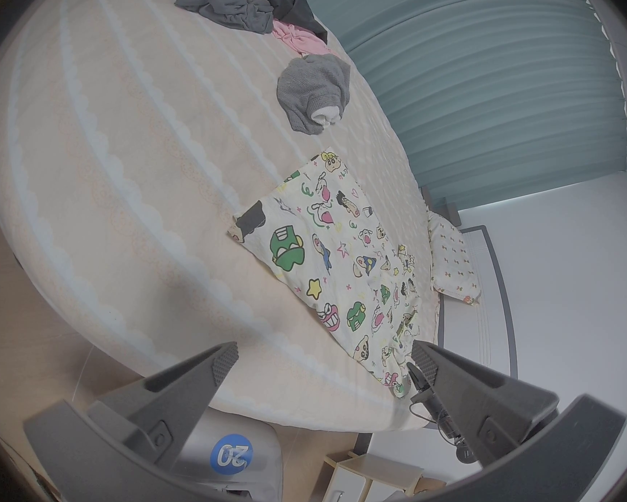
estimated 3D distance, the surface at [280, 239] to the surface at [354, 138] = 44.8 centimetres.
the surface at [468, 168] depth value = 124.5 centimetres.
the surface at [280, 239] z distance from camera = 18.6 centimetres.
